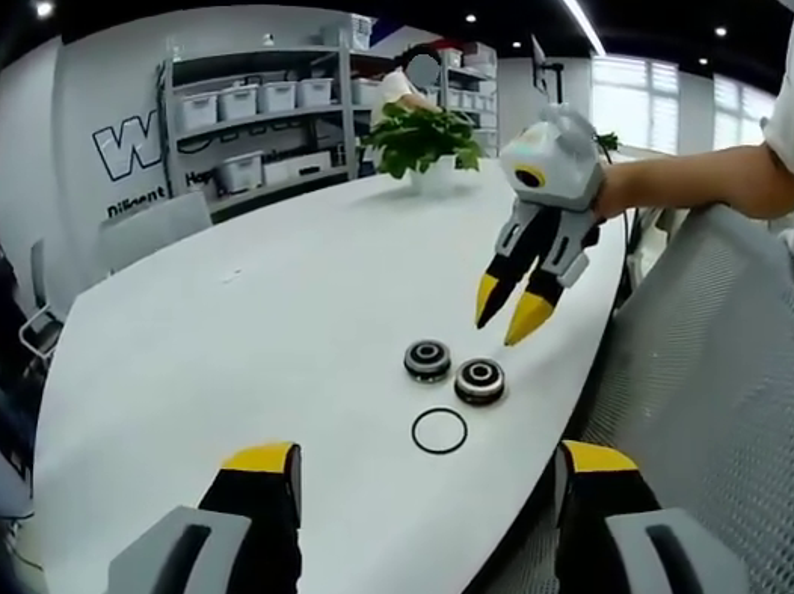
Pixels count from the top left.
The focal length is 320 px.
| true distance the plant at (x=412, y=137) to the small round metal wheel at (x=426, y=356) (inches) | 30.3 |
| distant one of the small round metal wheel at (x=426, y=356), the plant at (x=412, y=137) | plant |
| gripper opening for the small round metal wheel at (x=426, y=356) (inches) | 1.6 |
